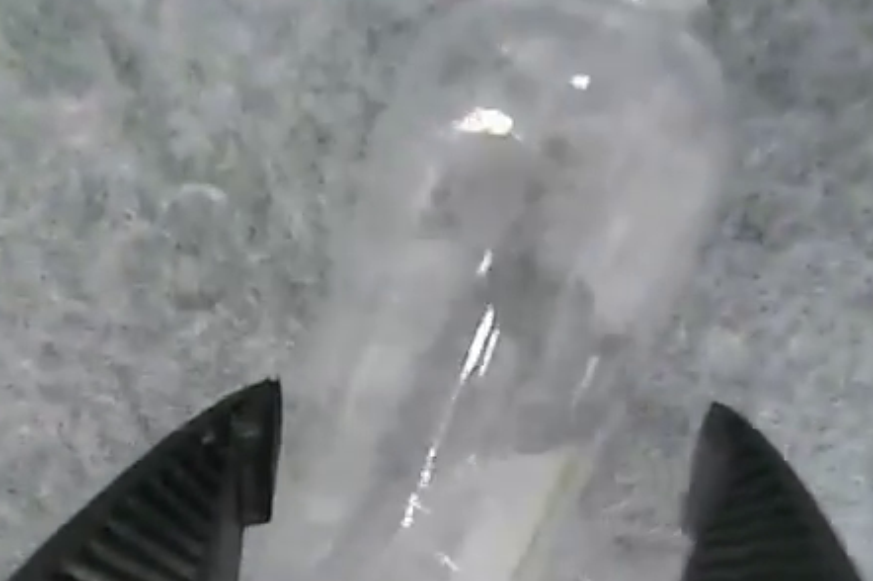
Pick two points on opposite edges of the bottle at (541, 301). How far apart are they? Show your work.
Physical size ~ 5.3 cm
Opposite edges: (354, 212), (643, 350)
Size in the image = sqrt((643 - 354)**2 + (350 - 212)**2) = 320 px
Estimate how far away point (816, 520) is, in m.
0.101
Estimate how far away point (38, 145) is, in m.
0.134
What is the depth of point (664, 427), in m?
0.153
